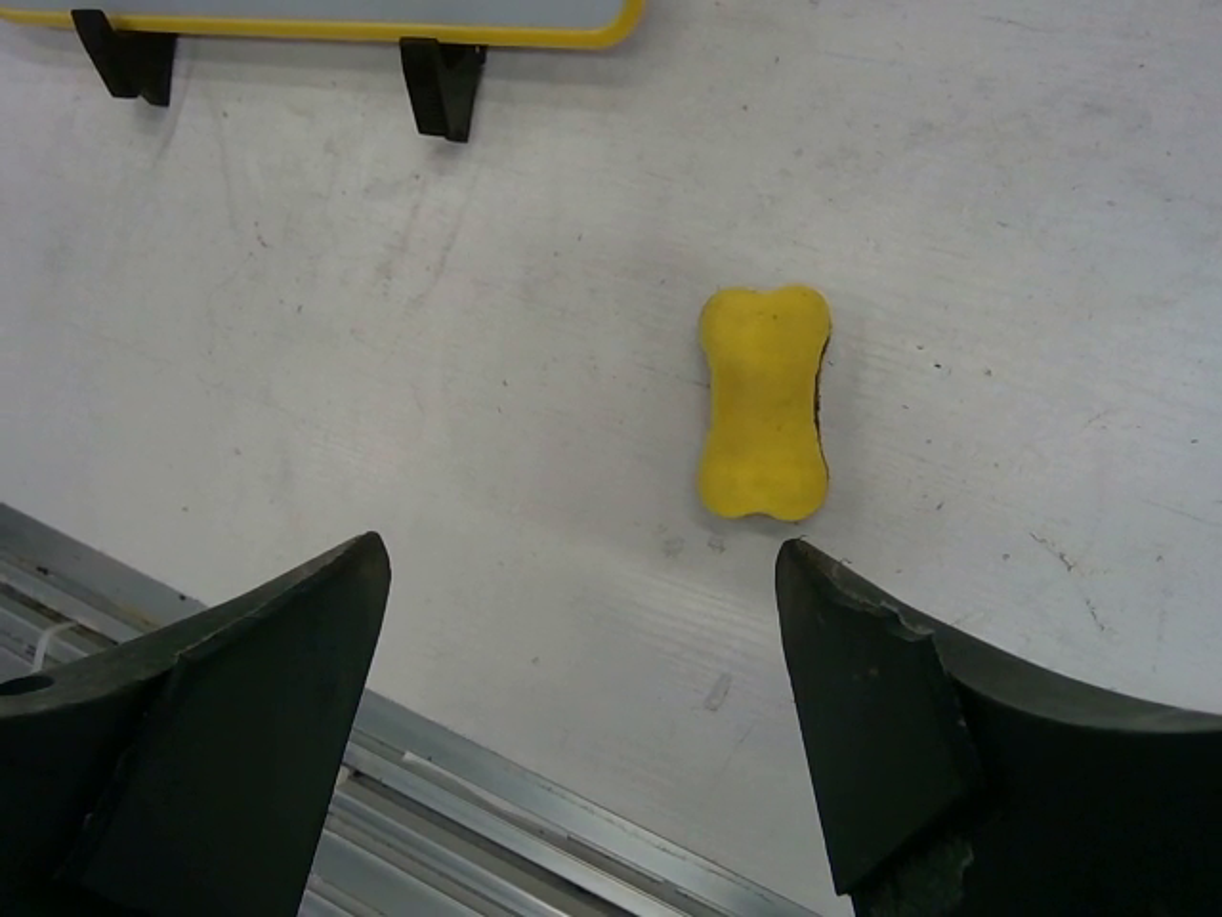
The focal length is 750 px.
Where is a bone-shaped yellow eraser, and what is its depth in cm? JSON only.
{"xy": [764, 400], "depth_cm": 23.1}
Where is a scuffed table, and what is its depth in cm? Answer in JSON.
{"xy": [287, 344], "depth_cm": 30.3}
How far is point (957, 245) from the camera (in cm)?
23.0
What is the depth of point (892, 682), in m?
0.089
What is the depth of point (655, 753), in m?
0.265
